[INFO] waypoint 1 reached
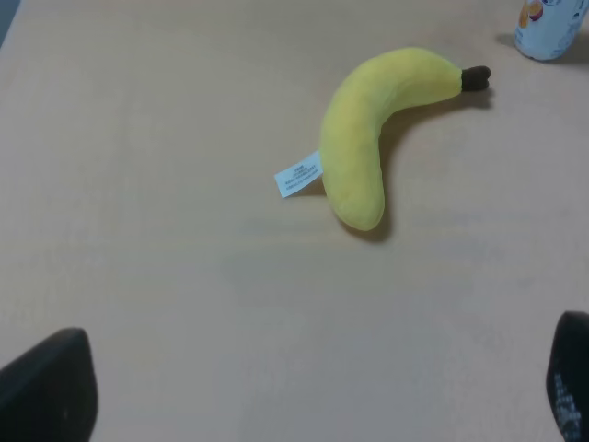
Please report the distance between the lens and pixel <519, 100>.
19.2 inches
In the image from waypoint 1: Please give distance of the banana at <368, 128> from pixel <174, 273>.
6.8 inches
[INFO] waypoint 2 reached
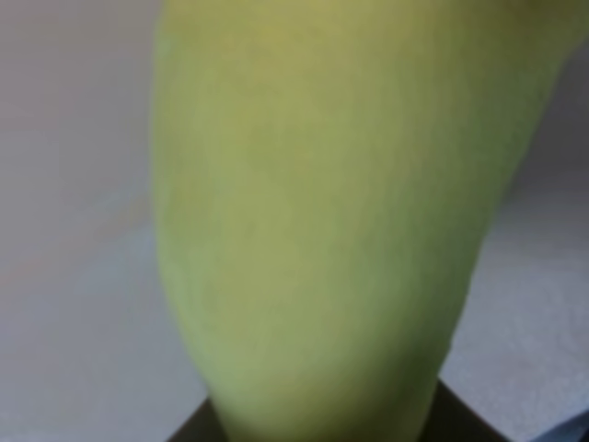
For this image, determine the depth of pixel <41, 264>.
10.9 inches
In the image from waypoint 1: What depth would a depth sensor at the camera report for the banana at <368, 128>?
15.8 inches
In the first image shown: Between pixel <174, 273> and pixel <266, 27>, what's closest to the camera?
Pixel <174, 273>
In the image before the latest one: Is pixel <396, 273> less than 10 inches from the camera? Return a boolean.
False
